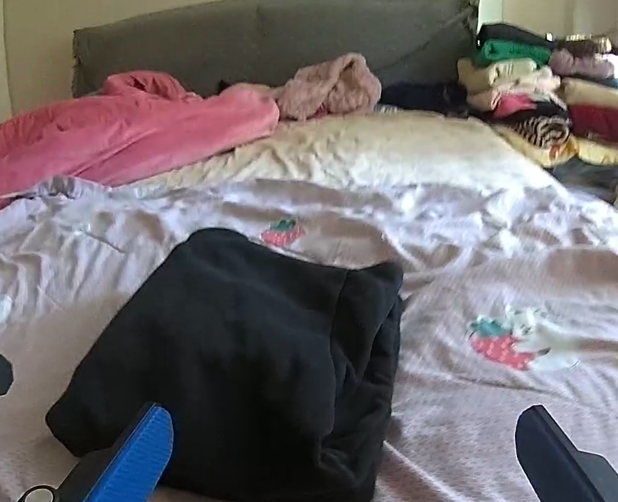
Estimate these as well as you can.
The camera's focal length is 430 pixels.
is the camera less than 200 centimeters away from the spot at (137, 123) Yes.
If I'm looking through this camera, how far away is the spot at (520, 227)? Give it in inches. 19.2 inches.
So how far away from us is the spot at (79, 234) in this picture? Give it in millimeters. 553 millimeters.
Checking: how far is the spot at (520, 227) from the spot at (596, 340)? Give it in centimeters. 22.5 centimeters.
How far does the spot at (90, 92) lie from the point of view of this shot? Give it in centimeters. 197.3 centimeters.
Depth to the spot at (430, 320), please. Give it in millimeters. 343 millimeters.
